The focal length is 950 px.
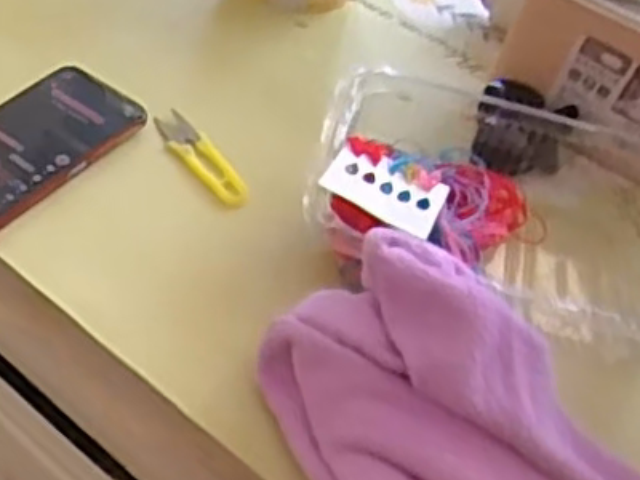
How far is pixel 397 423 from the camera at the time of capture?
17.77 inches

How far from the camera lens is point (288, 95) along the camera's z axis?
0.66 meters

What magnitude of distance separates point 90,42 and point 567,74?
0.33 metres

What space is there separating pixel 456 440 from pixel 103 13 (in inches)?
16.57

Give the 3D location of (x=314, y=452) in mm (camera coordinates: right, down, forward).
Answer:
(-5, 102, 463)

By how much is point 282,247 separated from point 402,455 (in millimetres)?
164

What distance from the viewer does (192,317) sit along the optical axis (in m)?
0.54

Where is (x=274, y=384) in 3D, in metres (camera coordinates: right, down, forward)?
(-0.025, 0.073, 0.481)

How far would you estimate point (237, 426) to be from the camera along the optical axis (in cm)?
47.8

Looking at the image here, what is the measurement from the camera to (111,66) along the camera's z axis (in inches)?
25.75

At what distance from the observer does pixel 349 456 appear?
45.5 cm

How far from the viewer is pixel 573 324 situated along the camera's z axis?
58.5 cm

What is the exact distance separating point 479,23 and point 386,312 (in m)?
0.40

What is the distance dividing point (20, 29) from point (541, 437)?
438mm

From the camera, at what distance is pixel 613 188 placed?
0.68 m

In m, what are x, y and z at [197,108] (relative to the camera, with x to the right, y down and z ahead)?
(-0.085, -0.090, 0.642)

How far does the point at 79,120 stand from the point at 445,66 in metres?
0.28

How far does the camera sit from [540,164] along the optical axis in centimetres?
69.5
